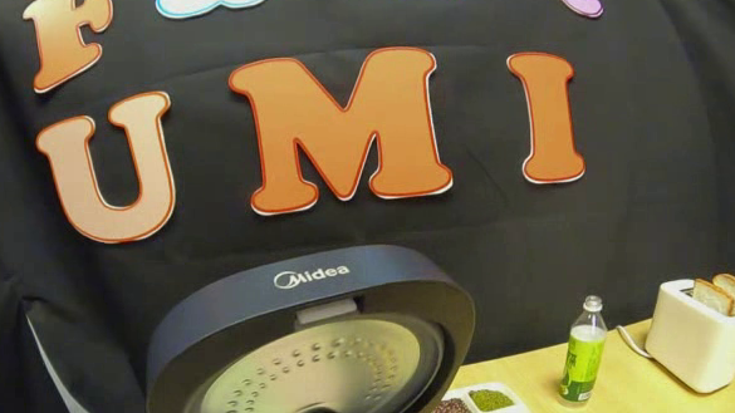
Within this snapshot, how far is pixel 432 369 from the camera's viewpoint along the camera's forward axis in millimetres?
287

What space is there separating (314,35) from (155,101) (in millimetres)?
324

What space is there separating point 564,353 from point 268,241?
67.3 centimetres

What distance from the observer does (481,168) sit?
72.8cm

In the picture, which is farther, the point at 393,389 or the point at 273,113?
the point at 273,113

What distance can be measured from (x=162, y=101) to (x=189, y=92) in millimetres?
55

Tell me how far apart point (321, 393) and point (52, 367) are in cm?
89.3

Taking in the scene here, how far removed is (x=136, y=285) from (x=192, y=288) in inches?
5.15

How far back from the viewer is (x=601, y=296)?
2.537 ft

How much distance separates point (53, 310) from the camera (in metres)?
0.695

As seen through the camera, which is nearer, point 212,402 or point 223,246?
point 212,402

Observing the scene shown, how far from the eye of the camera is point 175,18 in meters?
0.647

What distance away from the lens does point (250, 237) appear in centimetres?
71.2

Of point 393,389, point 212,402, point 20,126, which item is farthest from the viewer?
point 20,126

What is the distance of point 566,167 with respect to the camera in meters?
0.736

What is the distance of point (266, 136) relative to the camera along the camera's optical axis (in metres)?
0.687

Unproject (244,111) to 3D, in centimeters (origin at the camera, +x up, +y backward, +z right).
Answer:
(20.0, -67.9, -20.9)

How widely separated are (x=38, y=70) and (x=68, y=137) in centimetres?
21.5

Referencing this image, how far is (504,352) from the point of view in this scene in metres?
0.783

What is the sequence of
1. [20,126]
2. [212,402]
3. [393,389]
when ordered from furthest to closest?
[20,126] → [393,389] → [212,402]

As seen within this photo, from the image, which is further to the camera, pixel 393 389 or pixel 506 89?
pixel 506 89

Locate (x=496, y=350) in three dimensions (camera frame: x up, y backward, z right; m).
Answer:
(-0.332, -0.781, 0.291)

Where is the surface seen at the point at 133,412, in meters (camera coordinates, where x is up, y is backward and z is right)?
(-0.614, -0.802, -0.613)
